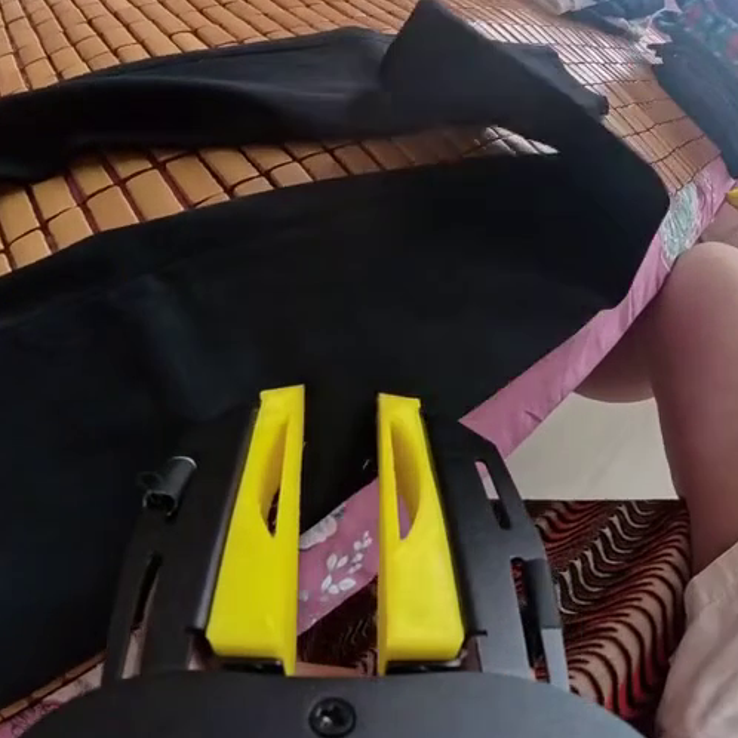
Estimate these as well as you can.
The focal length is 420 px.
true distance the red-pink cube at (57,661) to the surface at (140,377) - no red-pink cube in this image
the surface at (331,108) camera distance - 25.5 cm
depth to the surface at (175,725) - 3.9 cm
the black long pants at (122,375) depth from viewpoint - 16.6 cm
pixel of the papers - not in view
